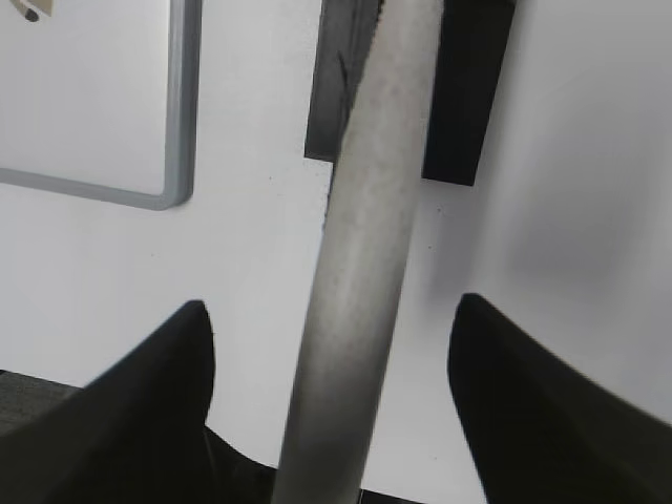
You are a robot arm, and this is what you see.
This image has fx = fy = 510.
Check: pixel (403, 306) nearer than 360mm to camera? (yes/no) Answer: yes
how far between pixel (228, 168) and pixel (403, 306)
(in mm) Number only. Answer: 111
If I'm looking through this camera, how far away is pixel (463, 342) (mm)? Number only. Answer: 115
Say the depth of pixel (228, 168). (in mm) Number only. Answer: 253
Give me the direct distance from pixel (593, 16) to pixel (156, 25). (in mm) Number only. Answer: 185
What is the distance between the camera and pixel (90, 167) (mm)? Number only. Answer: 258
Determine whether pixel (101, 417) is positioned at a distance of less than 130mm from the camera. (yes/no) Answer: yes
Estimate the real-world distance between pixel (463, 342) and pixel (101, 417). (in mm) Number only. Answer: 74
